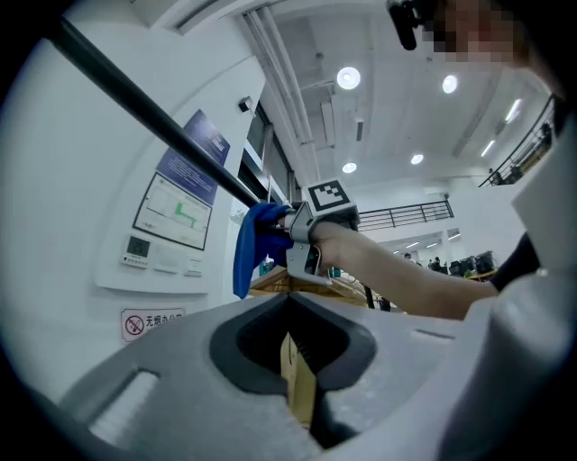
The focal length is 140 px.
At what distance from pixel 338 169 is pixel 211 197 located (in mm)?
5335

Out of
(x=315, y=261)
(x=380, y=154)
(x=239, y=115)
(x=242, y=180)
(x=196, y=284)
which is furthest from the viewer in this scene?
(x=380, y=154)

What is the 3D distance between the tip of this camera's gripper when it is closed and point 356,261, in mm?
107

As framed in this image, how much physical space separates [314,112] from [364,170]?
3061mm

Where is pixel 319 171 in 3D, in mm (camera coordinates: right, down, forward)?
(1222, -2234, 4977)

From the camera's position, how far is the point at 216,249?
1.952 ft

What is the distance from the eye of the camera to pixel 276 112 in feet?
7.839

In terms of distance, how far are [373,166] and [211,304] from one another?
6.043 meters

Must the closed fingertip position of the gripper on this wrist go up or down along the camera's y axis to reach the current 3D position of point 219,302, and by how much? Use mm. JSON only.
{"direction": "down", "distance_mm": 296}

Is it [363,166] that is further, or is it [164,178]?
[363,166]

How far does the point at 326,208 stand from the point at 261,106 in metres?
3.338

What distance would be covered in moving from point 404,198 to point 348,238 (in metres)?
6.319

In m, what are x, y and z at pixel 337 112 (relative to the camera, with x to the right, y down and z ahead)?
(1.317, -3.116, 2.841)

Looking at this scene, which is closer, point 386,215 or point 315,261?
point 315,261

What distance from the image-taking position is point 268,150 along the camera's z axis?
2300 mm

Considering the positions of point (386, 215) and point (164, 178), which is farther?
point (386, 215)

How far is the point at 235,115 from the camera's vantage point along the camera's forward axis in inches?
32.50

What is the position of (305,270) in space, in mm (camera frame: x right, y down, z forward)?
(24, 58, 184)

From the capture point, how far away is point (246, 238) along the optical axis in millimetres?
198

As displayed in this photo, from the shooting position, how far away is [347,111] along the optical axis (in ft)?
9.090

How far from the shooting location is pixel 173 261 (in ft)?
1.253

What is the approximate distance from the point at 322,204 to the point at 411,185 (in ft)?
22.576

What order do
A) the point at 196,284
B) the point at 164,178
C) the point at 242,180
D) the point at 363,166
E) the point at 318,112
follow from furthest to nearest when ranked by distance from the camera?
the point at 363,166 > the point at 318,112 > the point at 242,180 > the point at 196,284 > the point at 164,178

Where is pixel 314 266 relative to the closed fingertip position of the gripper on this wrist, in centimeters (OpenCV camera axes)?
(3.0, 0.0, 8.0)

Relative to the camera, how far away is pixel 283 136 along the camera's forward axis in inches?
117.34

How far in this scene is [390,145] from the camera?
3542mm

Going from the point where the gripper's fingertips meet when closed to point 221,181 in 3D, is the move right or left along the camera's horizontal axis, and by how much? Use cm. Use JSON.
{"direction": "left", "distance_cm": 10.5}
